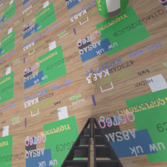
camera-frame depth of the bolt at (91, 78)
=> 6.5 in.
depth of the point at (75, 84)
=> 7.3 in.
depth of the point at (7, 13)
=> 16.3 in.
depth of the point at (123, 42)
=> 6.3 in.
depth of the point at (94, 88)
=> 6.5 in.
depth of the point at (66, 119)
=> 6.9 in.
